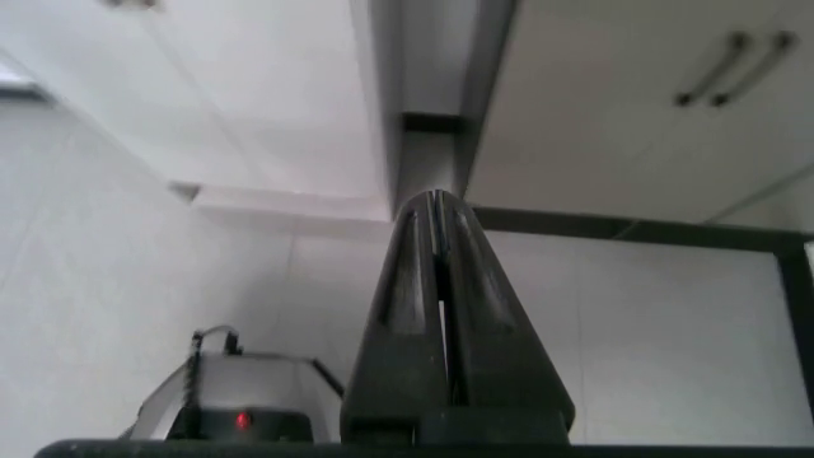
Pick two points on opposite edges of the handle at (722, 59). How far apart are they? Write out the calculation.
Physical span ≈ 13.1 cm
Edges: (682, 105), (746, 34)
Apparent span = √((746 − 682)² + (105 − 34)²) = 96 px
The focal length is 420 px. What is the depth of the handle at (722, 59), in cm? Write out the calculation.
Distance from the camera = focal length × physical span / apparent span = 420 × 13.1 / 96 = 57.3 cm
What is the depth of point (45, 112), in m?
1.240
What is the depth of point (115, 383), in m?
1.041
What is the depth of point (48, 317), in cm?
108.0
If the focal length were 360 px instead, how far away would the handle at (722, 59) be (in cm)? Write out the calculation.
Distance from the camera = focal length × physical span / apparent span = 360 × 13.1 / 96 = 49.1 cm
